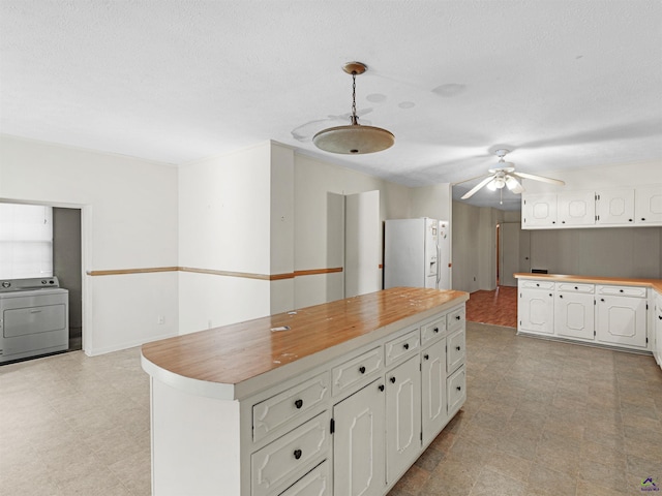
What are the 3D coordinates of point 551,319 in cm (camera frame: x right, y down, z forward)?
(298, 97, 474)

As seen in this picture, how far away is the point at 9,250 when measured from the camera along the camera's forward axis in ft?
14.4

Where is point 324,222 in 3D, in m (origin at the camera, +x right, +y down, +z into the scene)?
(-0.09, -0.34, 4.73)

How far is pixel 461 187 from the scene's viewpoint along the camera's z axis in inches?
251

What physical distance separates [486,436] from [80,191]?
15.6ft

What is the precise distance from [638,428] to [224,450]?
9.90ft

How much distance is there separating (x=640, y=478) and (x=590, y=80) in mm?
2498

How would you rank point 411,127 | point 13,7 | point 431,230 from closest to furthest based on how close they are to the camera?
point 13,7 < point 411,127 < point 431,230

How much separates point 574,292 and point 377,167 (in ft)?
10.2

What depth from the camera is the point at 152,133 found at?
3.58 meters

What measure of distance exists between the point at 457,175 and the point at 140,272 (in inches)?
186

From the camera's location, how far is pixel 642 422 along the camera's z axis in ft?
8.66

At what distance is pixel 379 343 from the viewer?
5.73 feet

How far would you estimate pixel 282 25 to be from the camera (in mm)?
1810

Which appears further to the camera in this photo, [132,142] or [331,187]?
[331,187]

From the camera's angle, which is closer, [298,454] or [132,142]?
[298,454]

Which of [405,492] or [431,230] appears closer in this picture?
[405,492]

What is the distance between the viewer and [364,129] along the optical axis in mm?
1891

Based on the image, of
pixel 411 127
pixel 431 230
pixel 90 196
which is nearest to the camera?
pixel 411 127

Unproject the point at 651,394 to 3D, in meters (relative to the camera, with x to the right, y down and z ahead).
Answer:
(2.83, 1.30, 3.11)

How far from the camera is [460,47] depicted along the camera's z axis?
1992 mm

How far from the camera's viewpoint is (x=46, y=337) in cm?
415

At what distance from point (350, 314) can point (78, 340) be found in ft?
15.2
